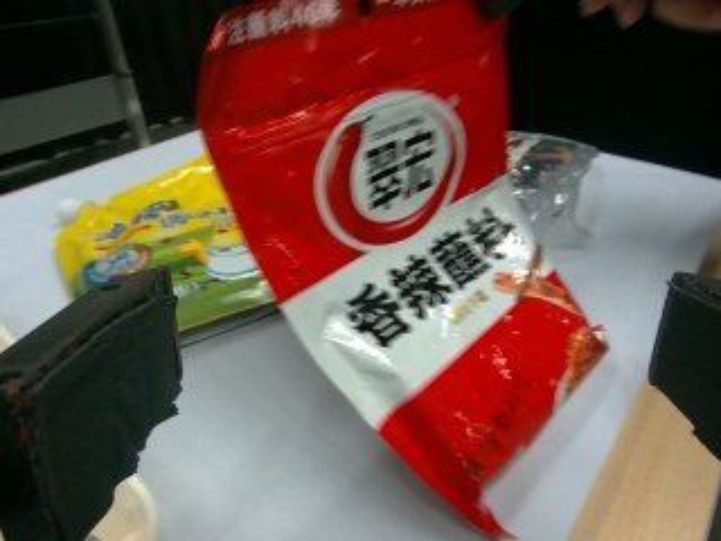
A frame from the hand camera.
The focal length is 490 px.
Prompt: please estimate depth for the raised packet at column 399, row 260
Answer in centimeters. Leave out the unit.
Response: 22.0

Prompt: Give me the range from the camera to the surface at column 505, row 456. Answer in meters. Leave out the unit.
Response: 0.198

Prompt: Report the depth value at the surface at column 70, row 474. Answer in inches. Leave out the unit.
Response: 2.4

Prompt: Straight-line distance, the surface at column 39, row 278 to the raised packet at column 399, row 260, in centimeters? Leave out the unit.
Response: 26.3

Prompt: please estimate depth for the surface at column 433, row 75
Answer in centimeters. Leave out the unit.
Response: 21.7

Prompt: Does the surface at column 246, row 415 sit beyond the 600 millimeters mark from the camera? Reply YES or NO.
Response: NO

